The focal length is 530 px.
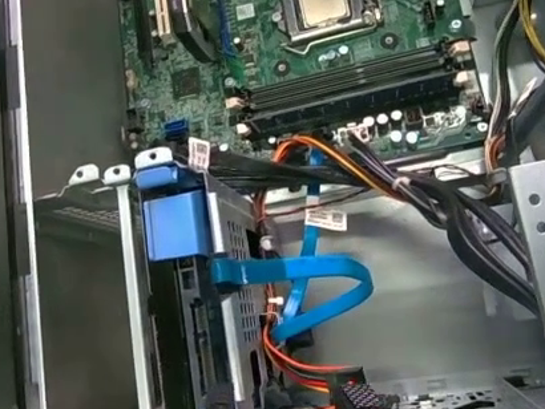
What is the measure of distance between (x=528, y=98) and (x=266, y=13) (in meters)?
0.20

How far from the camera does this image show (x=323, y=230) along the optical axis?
36.7 centimetres

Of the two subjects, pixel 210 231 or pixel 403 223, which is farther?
pixel 403 223

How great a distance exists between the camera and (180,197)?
0.22 metres

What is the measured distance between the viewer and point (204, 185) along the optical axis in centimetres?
24.0

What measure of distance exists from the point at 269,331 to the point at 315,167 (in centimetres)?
9.8

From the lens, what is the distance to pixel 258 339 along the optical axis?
26.1 cm

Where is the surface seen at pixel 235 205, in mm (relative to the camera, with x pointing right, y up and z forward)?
(-19, 0, 273)

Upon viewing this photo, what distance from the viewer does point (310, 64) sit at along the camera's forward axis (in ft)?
1.22

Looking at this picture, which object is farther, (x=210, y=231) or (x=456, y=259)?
(x=456, y=259)

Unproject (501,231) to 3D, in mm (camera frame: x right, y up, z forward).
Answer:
(104, -12, 243)

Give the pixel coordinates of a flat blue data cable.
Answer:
[298,286]

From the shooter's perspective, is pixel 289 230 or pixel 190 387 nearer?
pixel 190 387

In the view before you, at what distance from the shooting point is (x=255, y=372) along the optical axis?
0.825 ft

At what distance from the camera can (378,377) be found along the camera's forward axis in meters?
0.34

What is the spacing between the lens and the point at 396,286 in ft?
1.16

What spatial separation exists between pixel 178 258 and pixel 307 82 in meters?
0.19

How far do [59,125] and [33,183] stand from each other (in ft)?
0.17
